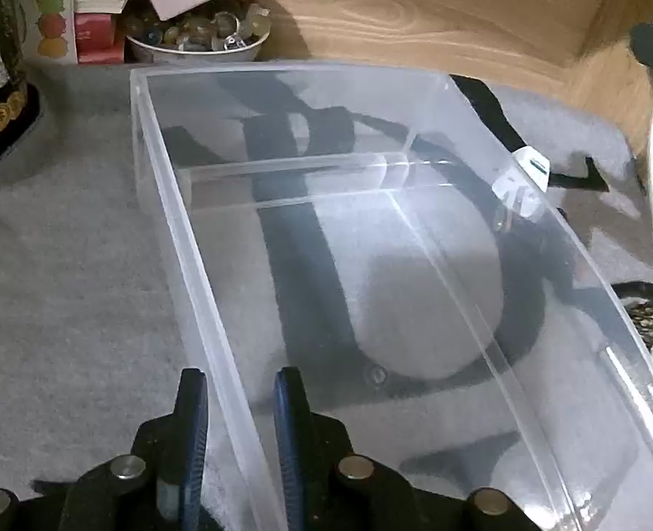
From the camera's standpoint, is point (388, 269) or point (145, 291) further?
point (388, 269)

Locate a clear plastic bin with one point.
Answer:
(386,106)

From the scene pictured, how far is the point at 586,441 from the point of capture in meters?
0.200

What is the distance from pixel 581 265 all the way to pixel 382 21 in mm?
324

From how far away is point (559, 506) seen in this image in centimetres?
17.3

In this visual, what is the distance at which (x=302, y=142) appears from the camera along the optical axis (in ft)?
0.732

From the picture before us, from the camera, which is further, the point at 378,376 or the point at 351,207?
the point at 351,207

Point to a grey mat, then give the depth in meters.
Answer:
[67, 266], 0.180 meters

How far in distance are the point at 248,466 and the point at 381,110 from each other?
0.626 feet

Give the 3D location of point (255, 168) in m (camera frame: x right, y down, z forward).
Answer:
(-0.035, -0.050, 0.223)

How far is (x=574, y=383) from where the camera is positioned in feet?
0.726

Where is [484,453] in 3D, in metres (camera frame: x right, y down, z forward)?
(0.075, 0.083, 0.181)

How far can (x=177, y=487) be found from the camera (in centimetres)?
6.9

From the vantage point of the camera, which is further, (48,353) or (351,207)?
(351,207)

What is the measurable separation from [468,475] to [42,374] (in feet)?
0.603

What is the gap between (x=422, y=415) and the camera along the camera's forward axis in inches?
7.28

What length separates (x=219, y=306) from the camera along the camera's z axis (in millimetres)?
190

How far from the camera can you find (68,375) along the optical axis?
151 mm

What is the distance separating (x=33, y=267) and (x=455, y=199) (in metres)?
0.218
